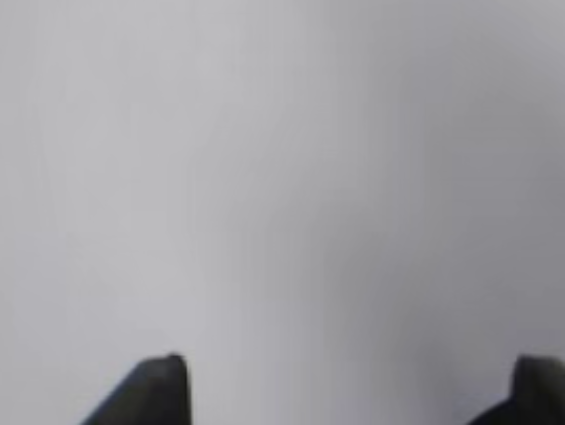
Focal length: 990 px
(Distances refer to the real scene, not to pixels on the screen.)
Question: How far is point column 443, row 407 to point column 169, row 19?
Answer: about 14.6 cm

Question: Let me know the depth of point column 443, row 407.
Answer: about 30.3 cm

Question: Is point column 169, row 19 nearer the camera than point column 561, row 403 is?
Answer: no

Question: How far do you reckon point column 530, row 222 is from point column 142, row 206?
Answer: about 11.9 cm

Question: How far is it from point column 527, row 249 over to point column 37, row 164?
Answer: about 15.3 cm

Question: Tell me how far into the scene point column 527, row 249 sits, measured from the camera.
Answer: about 30.0 cm

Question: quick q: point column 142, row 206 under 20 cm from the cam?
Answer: no

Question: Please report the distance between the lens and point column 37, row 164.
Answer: about 31.0 cm

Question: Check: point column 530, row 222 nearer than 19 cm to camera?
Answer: no

